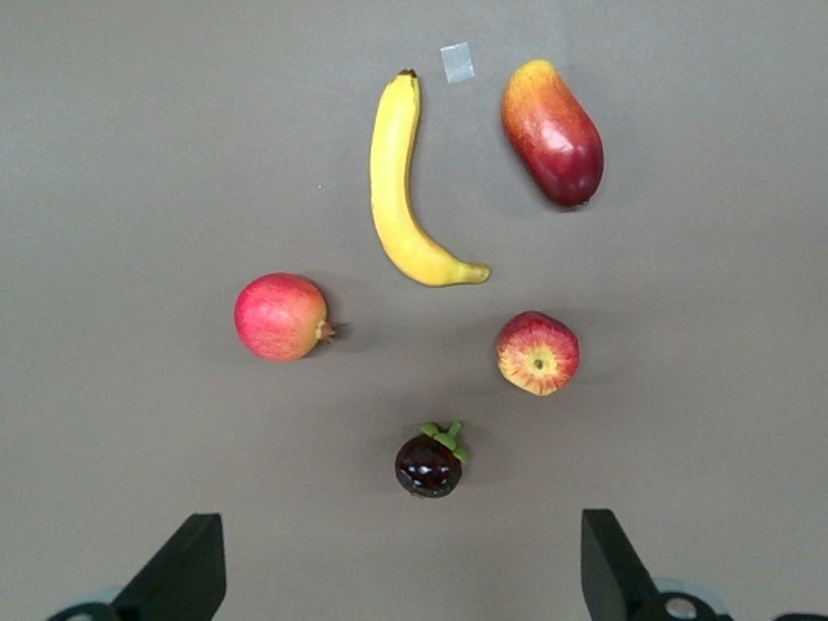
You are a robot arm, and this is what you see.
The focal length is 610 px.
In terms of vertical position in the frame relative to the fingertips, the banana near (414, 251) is further up.
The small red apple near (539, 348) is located 35 cm from the end effector's fingertips.
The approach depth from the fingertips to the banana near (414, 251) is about 37 cm.
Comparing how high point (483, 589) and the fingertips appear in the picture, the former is lower.
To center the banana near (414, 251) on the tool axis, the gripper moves 2 cm to the left and 7 cm up.
